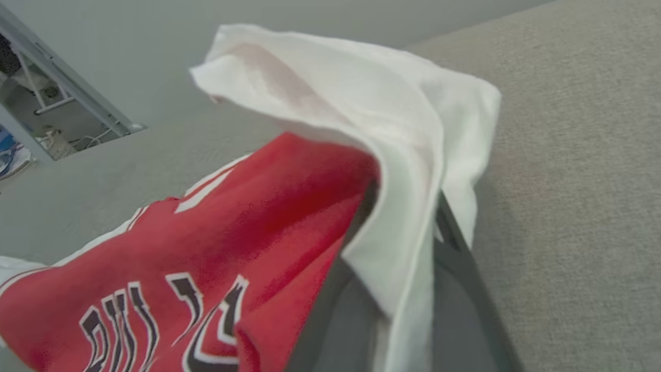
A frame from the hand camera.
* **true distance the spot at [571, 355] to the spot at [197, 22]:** 661 millimeters
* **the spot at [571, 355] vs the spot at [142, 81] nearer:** The spot at [571, 355]
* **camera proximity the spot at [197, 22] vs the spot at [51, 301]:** The spot at [51, 301]
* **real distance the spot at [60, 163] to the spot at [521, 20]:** 576 millimeters
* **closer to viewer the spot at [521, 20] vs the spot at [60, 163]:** The spot at [521, 20]
